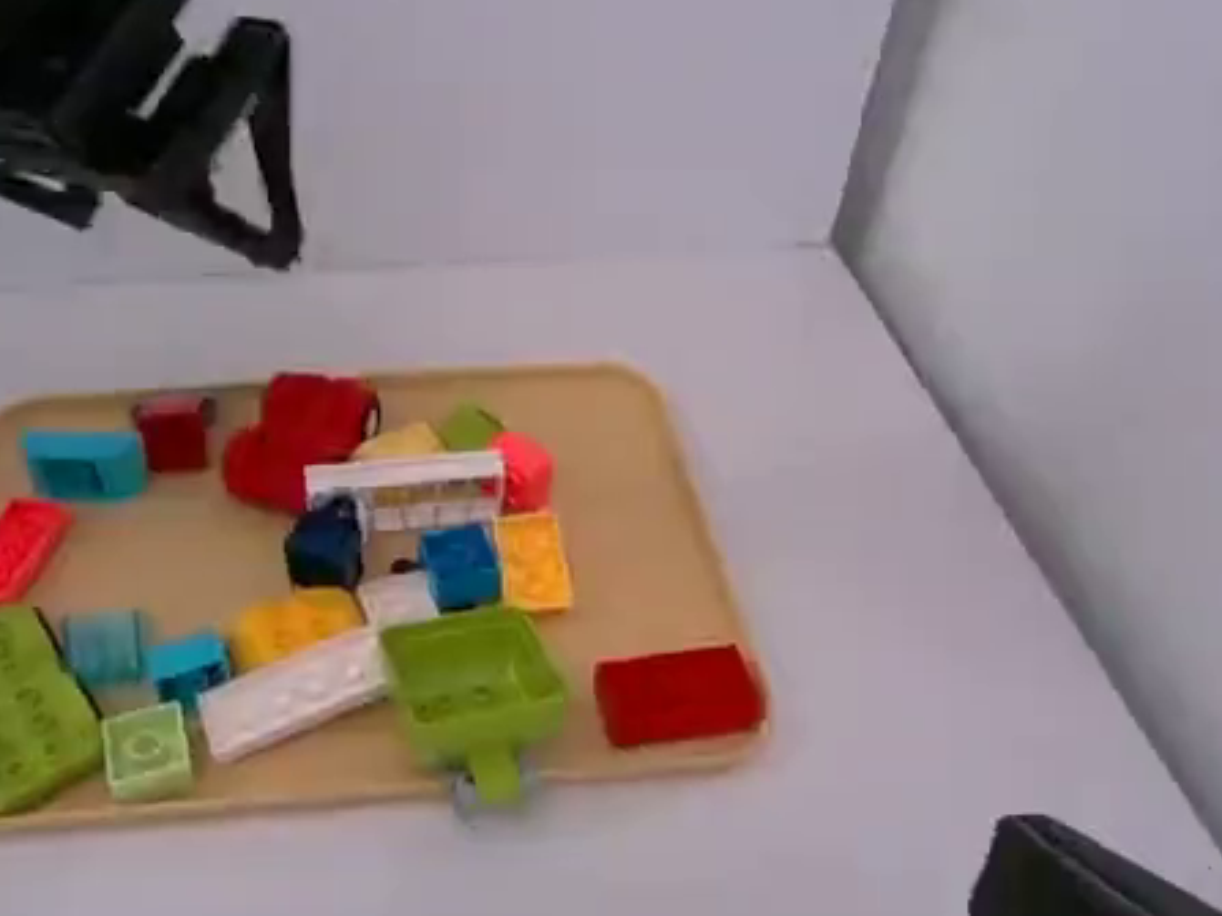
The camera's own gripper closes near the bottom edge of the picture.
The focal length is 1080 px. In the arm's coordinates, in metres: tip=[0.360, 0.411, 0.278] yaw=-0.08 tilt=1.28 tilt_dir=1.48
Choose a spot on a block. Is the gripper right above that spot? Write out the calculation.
Block: pixel (693, 693)
Going straight down, the gripper lands: below the picture
Offset right in the picture ≈ 0.100 m
Offset up in the picture ≈ 0.231 m
Picture right, in the arm's axes = (cos(yaw), sin(yaw)) = (cos(-0.08), sin(-0.08)) = (0.997, -0.080)
Picture up, in the arm's axes = (-sin(yaw), cos(yaw)) = (0.080, 0.997)
Move = offset right · picture right + offset up · picture up = 0.100 · (0.997, -0.080) + 0.231 · (0.080, 0.997) = (0.118, 0.222) m
New position = tip + move = (0.360, 0.411) + (0.118, 0.222) = (0.478, 0.633) m
Distance to move = √(0.118² + 0.222²) = 0.251 m
Lined up (within 0.02 m)? 0.251 ≥ 0.02, so no
